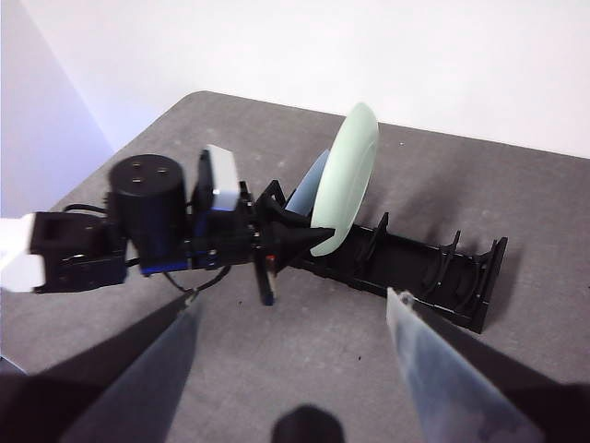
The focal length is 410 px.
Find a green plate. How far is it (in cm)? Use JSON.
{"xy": [346, 180], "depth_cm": 47.1}
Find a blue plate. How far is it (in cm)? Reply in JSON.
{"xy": [307, 189], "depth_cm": 61.9}
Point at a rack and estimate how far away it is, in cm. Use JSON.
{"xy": [416, 268], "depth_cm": 66.3}
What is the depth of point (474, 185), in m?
0.768
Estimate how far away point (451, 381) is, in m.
0.095
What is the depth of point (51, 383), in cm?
6.2
